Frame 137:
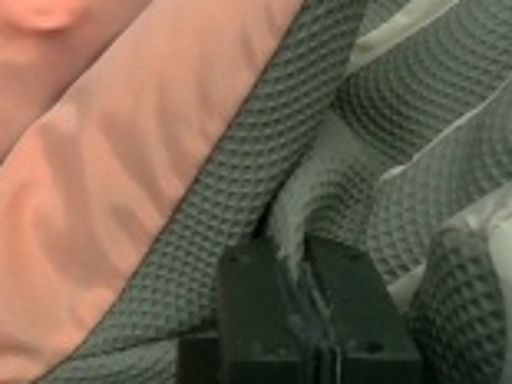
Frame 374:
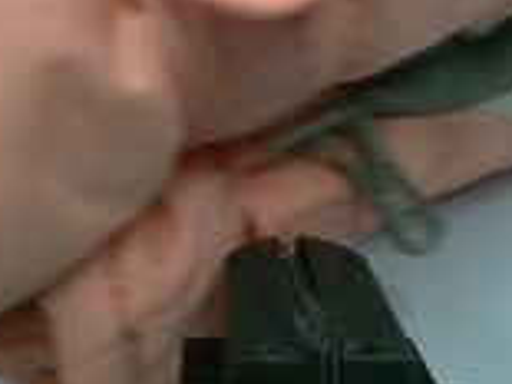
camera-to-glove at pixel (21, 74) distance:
8.8 cm.
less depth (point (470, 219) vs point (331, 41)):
Point (331, 41).
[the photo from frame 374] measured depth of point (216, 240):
9.9 cm.
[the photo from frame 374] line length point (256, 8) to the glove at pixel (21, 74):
3.2 cm.
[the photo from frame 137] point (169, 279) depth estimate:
11.7 cm.
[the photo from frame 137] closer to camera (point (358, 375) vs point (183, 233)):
Point (358, 375).
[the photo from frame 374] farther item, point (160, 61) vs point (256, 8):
Point (160, 61).
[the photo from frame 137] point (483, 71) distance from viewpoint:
10.5 cm.
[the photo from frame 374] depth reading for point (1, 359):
9.4 cm.
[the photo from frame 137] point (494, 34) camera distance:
10.3 cm.
